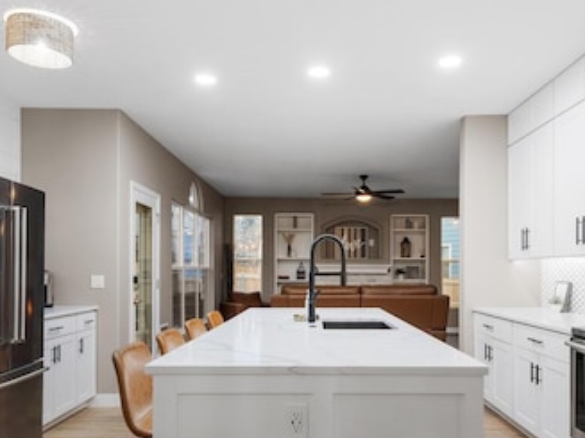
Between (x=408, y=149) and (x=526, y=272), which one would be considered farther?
(x=408, y=149)

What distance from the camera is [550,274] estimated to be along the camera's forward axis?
4780 mm

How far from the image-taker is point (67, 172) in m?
5.11

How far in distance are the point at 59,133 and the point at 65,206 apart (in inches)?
26.4

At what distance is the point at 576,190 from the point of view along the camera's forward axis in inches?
150

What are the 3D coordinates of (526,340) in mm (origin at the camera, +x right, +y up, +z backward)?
(1664, -866, -3716)

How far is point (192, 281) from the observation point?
8.26 metres

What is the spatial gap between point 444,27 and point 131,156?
330 centimetres

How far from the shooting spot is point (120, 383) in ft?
6.77

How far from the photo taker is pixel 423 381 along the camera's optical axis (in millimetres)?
1678

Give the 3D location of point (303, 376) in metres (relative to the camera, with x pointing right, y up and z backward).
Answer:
(0.04, -0.51, -1.71)

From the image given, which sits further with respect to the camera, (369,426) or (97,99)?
(97,99)

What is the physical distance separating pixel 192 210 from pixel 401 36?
5348 mm

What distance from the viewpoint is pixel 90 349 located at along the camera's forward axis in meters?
4.84

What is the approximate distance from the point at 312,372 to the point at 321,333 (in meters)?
0.88

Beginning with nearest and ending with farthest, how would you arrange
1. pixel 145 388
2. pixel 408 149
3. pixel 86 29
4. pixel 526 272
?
pixel 145 388
pixel 86 29
pixel 526 272
pixel 408 149

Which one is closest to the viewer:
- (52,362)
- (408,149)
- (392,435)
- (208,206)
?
(392,435)

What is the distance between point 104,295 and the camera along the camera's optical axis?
4.99 meters

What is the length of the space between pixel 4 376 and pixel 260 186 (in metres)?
6.99

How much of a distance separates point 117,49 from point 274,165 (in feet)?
13.9

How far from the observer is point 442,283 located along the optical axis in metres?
11.0

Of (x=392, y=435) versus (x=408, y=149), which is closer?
(x=392, y=435)

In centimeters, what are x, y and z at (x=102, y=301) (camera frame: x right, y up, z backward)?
(-169, -76, -499)
